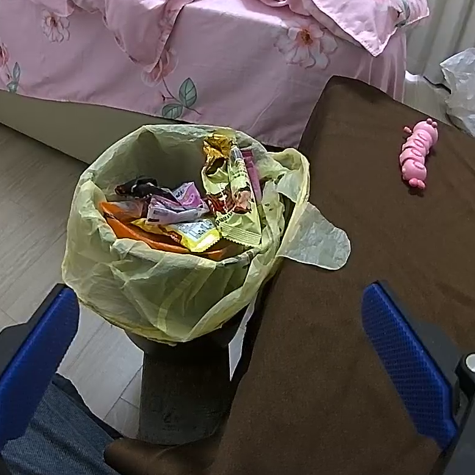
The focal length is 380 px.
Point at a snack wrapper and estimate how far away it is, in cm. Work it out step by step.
Pixel: (227, 183)
Endpoints: (206, 197), (251, 185)
Apparent span = √((251 - 206)² + (197 - 185)²) = 47 px
Real span ≈ 4.7 cm
Distance = focal length × real span / apparent span = 380 × 4.7 / 47 = 38.0 cm
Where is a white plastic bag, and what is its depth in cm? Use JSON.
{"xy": [471, 73], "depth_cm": 152.0}
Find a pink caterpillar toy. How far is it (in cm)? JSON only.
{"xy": [420, 141], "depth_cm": 44.1}
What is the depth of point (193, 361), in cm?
47.9
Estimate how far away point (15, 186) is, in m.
1.034
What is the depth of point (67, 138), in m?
1.050
